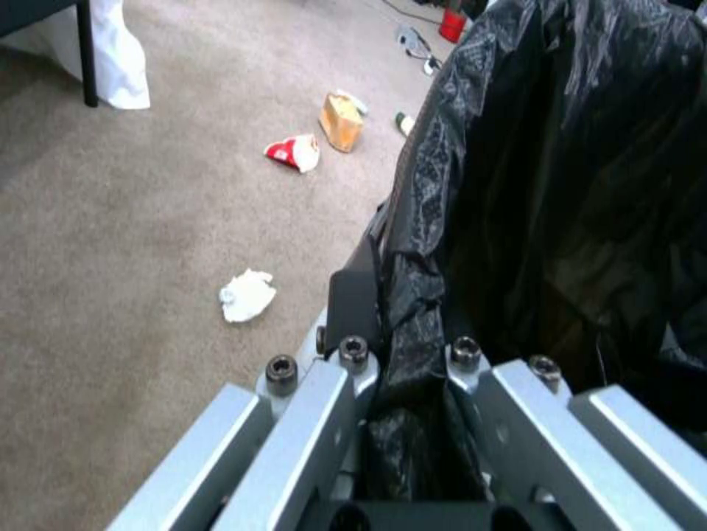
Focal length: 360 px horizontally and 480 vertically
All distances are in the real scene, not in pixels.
Query: distance the spot at (x=255, y=98) and the spot at (x=157, y=382)
No need to be exact. Tell me briefly.
Result: ~818 mm
Query: Which is closest to the camera between the spot at (x=255, y=98) and the spot at (x=46, y=400)? Tell me briefly.
Result: Pretty sure it's the spot at (x=46, y=400).
Query: The spot at (x=487, y=146) — depth? No need to be exact. Tell me briefly.
Result: Depth: 153 mm.
